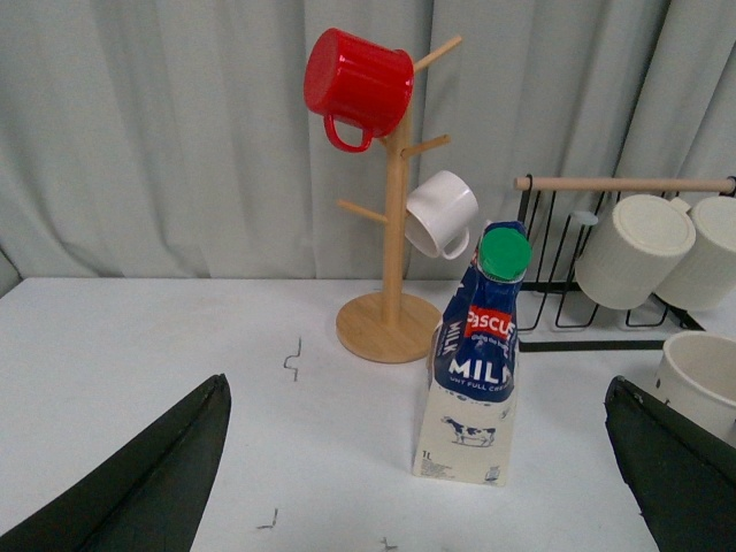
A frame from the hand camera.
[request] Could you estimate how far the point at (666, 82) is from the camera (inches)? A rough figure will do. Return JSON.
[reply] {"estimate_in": 19}
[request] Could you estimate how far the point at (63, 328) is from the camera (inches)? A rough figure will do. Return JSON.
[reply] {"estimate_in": 21}
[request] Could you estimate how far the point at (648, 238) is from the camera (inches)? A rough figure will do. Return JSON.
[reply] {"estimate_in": 16}
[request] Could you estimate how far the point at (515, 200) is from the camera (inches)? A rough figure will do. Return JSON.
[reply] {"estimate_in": 22}
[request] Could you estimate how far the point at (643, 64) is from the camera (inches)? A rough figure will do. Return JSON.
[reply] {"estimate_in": 19}
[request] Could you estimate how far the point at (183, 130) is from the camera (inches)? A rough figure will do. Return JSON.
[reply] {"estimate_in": 19}
